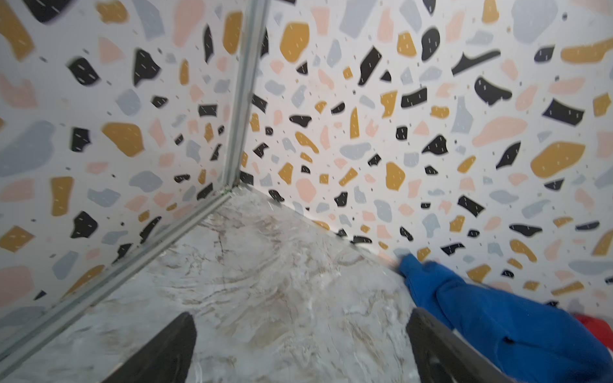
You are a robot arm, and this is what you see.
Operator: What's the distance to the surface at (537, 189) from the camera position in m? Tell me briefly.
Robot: Looking through the camera, the surface at (537, 189) is about 0.408 m away.
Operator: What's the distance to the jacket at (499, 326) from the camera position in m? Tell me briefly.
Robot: Looking through the camera, the jacket at (499, 326) is about 0.350 m away.
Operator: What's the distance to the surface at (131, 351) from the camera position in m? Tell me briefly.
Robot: Looking through the camera, the surface at (131, 351) is about 0.250 m away.
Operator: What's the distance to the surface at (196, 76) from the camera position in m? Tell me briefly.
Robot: Looking through the camera, the surface at (196, 76) is about 0.369 m away.
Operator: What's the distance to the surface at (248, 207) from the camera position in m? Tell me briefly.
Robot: Looking through the camera, the surface at (248, 207) is about 0.513 m away.
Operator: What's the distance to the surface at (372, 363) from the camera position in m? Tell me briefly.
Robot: Looking through the camera, the surface at (372, 363) is about 0.338 m away.
